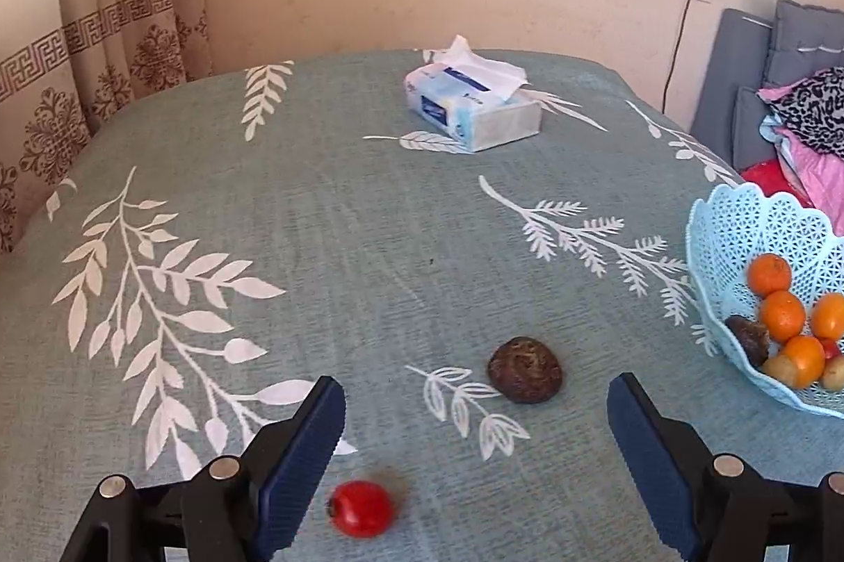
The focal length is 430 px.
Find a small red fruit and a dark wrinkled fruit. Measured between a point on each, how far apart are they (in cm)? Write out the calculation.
Small red fruit: pixel (363, 509), depth ≈ 15.8 cm
Dark wrinkled fruit: pixel (524, 370), depth ≈ 22.1 cm
Gap across the image ≈ 8.9 cm
Depth gap = 22.1 - 15.8 = 6.3 cm
Straight-line distance = √(gap across the image² + depth gap²) = √(8.9² + 6.3²) = 10.9 cm
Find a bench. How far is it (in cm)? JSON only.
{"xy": [342, 240], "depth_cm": 30.5}
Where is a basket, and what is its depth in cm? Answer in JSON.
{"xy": [822, 254], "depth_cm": 29.4}
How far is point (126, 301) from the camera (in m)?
0.24
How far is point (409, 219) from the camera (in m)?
0.33
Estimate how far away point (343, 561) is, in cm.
15.5
